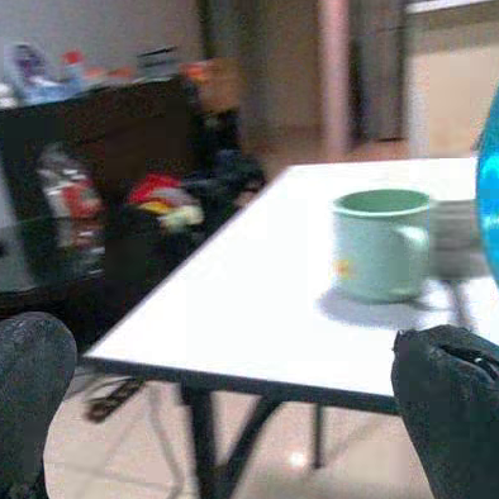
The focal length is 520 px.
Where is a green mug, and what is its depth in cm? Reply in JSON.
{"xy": [383, 241], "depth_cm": 38.7}
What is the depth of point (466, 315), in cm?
39.5
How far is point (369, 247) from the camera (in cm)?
38.9
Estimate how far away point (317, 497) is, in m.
0.976
